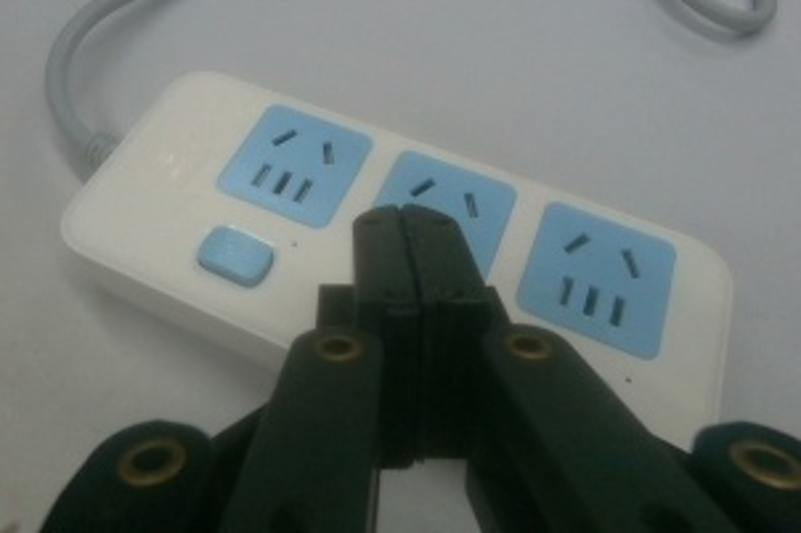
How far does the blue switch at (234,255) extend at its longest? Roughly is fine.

0.02 metres

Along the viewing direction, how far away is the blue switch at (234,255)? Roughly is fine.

0.14 metres

